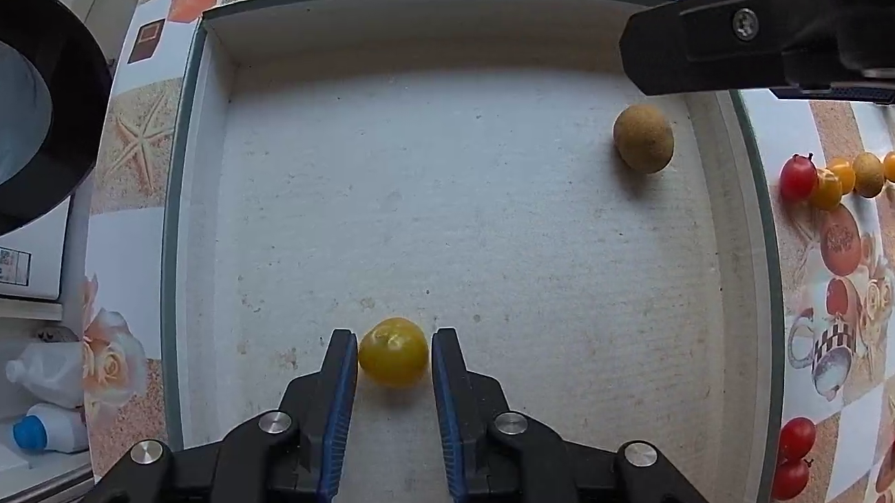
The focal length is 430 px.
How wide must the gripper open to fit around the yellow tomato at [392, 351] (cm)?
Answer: I'd estimate 2.2 centimetres.
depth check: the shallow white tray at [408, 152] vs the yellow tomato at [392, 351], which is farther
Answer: Looks like the shallow white tray.
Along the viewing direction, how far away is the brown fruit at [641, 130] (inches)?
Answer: 5.2 inches from the camera.
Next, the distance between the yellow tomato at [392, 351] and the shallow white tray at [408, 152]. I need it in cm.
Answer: I get 7.3 centimetres.
